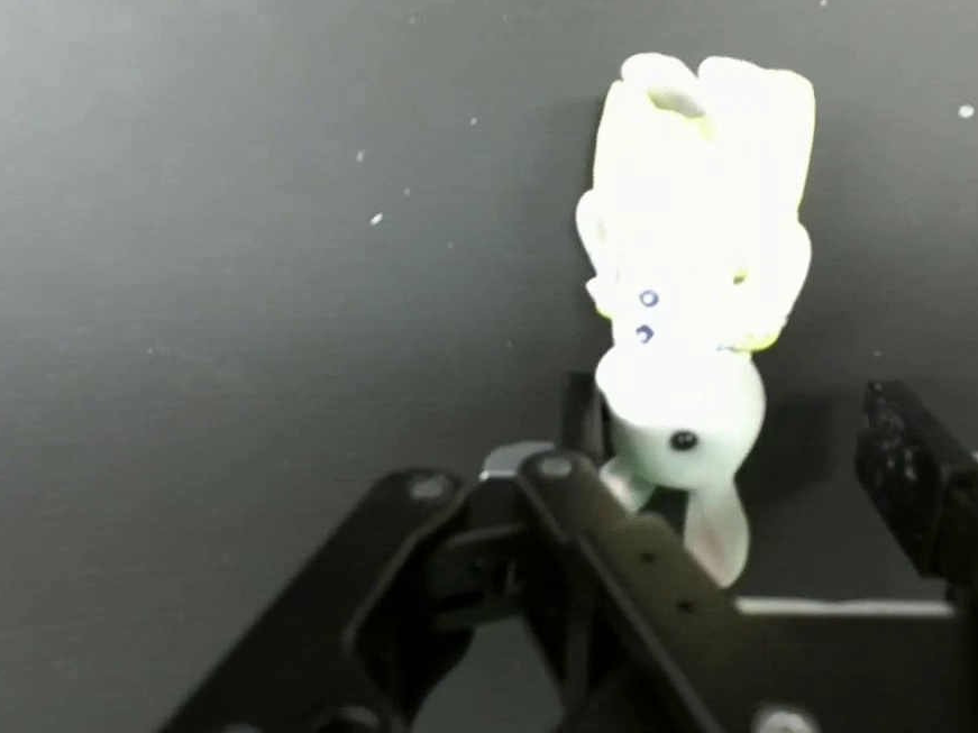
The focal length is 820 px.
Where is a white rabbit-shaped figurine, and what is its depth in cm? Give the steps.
Pixel: (687, 220)
Edge pixels: (590, 292), (778, 333)
Apparent span = √((778 − 590)² + (333 − 292)²) = 192 px
Actual span ≈ 3.7 cm
Distance = focal length × actual span ÷ apparent span = 820 × 3.7 ÷ 192 = 15.8 cm
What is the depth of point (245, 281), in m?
0.17
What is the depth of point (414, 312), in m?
0.17
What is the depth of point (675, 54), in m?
0.16
